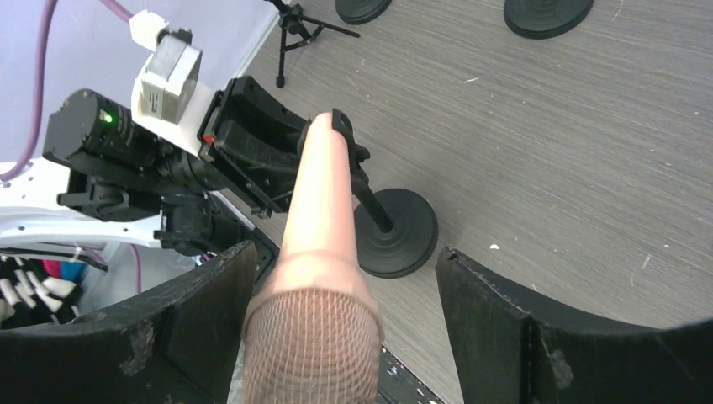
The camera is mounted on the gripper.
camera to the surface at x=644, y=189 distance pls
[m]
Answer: 0.400 meters.
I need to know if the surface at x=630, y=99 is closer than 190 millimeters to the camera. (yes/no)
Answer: No.
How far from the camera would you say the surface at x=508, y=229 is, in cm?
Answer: 45.2 centimeters.
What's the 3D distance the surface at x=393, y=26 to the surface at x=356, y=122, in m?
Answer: 0.174 meters.
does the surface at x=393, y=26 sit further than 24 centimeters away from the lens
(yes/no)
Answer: Yes.
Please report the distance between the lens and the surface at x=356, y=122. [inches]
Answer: 23.1 inches.
